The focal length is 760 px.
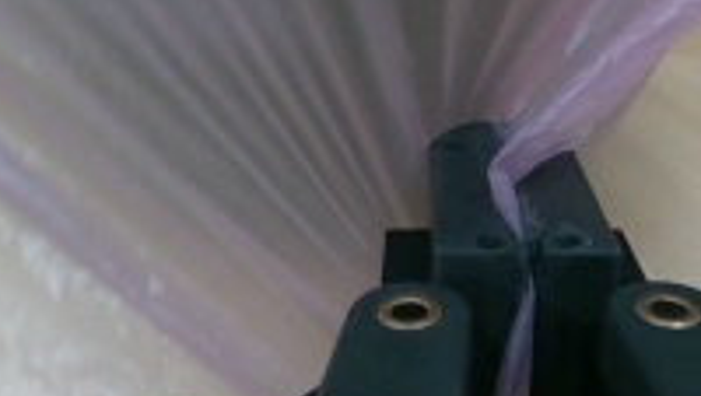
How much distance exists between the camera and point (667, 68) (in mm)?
206

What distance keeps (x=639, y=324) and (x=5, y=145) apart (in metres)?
0.172

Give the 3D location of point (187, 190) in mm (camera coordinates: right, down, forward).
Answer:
(-38, -2, 186)

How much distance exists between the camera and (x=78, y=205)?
188mm

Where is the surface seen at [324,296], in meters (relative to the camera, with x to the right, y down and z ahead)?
(-0.005, 0.021, 0.172)

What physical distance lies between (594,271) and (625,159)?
12.2 cm

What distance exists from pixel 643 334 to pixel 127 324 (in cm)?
13.0

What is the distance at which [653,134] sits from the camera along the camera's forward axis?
0.193 meters

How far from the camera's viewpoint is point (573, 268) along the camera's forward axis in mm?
77

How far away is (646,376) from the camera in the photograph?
61 millimetres

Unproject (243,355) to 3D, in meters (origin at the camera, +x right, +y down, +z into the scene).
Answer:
(-0.022, 0.033, 0.167)

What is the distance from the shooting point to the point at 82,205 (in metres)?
0.188

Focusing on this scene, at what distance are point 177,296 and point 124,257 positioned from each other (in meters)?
0.016

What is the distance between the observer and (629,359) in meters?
0.064

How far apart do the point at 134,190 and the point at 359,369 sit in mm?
134

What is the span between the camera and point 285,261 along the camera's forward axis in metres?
0.177

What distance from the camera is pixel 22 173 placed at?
0.632 ft
